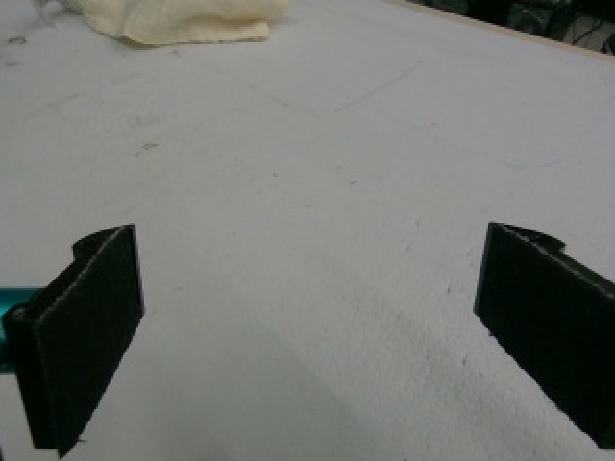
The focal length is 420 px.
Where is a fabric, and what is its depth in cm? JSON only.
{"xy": [152, 22], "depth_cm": 36.4}
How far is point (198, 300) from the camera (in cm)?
17.7
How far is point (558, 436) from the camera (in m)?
0.137
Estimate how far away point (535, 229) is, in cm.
20.6
